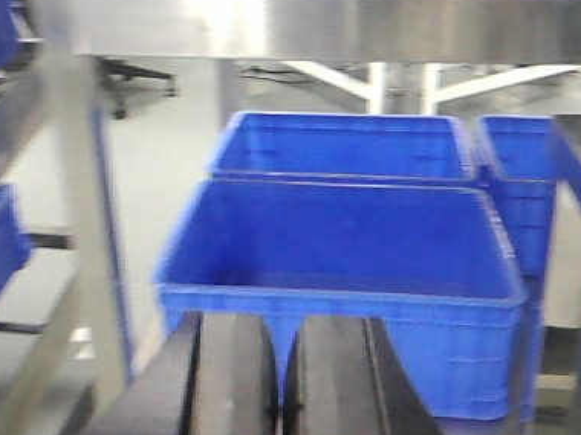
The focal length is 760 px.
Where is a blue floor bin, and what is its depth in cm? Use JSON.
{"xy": [416, 257], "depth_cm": 113.4}
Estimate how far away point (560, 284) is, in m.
0.700
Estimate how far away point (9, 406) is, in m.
1.135
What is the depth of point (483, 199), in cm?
105.1
